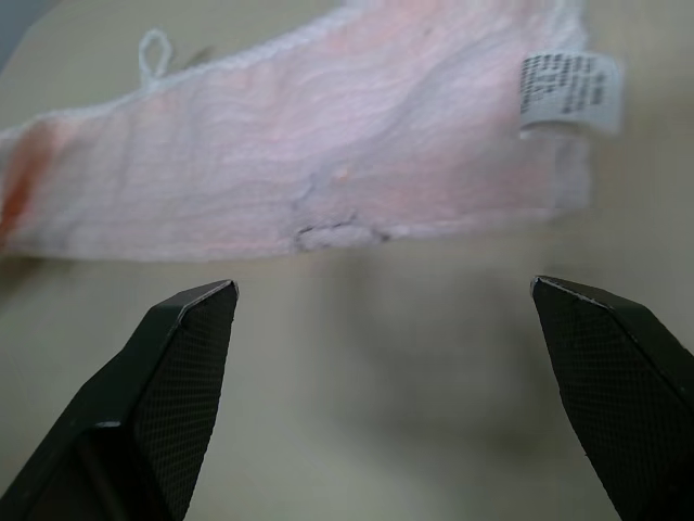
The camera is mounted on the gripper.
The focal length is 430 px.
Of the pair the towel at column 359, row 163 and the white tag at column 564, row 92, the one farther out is the towel.
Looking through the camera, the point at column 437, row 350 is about 0.114 metres away.
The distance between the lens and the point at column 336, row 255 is 0.147 metres.
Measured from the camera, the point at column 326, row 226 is 0.154 metres away.
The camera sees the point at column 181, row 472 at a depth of 0.067 metres.
